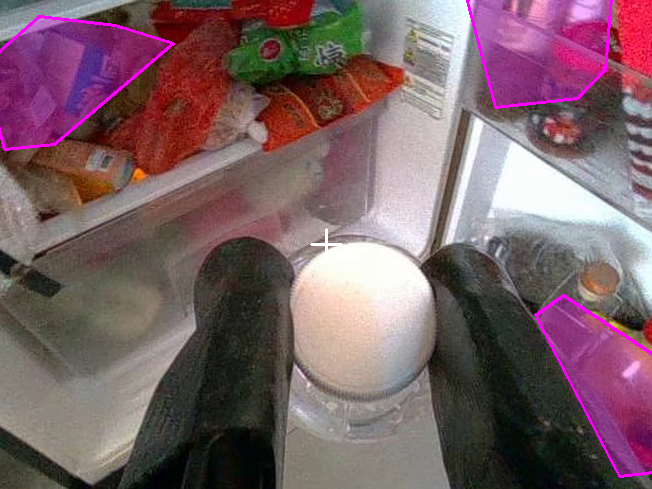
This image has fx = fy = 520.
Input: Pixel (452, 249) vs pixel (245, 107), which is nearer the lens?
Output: Pixel (452, 249)
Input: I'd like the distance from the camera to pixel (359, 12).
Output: 50.7 centimetres
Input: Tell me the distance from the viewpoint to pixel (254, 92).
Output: 52.8 centimetres
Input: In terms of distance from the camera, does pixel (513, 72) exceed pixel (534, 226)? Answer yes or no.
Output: No
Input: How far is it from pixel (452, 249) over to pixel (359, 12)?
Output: 47.4 centimetres
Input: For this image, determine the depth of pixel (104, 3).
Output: 37.5 centimetres
